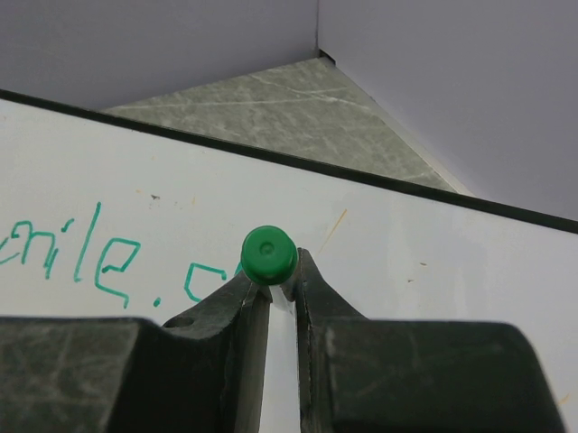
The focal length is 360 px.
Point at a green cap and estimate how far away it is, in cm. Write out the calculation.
Position in the image: (267, 252)
Edges: (269, 225), (269, 284)
Size in the image = 284 - 225 = 59 px
Physical size ≈ 1.6 cm
Depth = focal length × physical size / size in the image = 360 × 1.6 / 59 = 9.8 cm
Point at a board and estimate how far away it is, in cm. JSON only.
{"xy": [139, 212], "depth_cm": 19.7}
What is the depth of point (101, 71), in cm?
56.6
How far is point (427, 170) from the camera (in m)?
0.474
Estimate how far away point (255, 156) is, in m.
0.184
